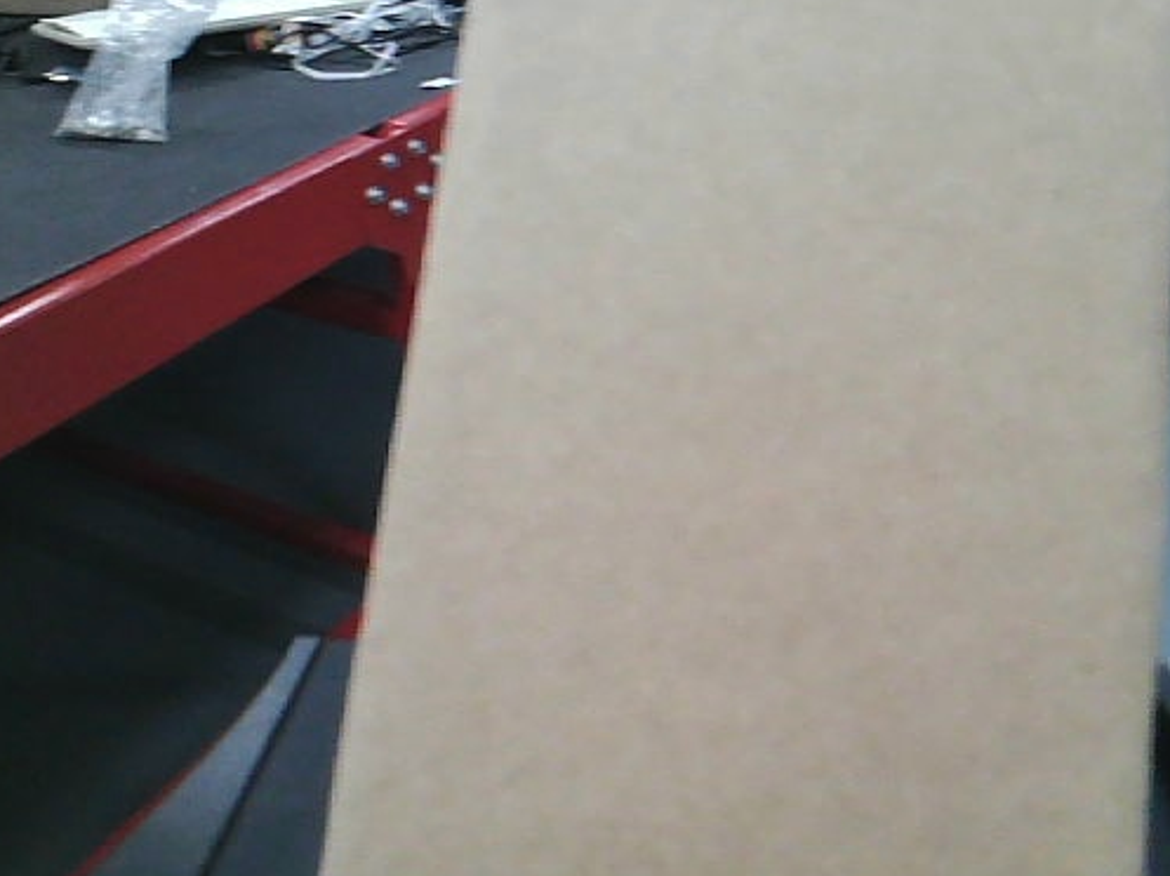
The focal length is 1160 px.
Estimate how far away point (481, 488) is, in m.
0.077
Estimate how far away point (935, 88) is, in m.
0.079
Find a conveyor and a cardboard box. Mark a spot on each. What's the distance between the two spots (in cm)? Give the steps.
Conveyor: at (81, 220), depth ≈ 94.3 cm
Cardboard box: at (785, 432), depth ≈ 7.9 cm
Offset across the image ≈ 51.5 cm
Depth offset = 94.3 − 7.9 = 86.4 cm
Straight-line distance = √(offset across the image² + depth offset²) = √(51.5² + 86.4²) = 100.6 cm
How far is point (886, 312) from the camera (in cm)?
7.9
